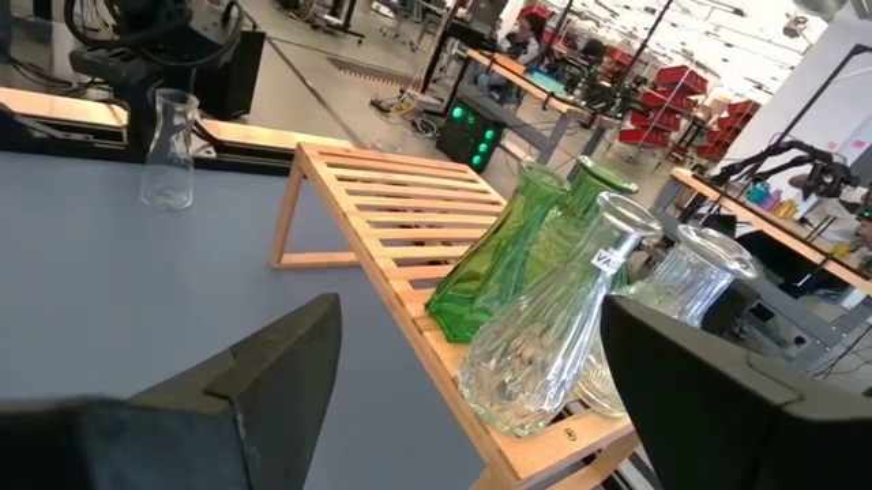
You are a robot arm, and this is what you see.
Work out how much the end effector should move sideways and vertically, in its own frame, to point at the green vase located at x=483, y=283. right by 23 mm and down by 81 mm
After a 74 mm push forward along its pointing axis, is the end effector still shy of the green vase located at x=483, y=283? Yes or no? yes
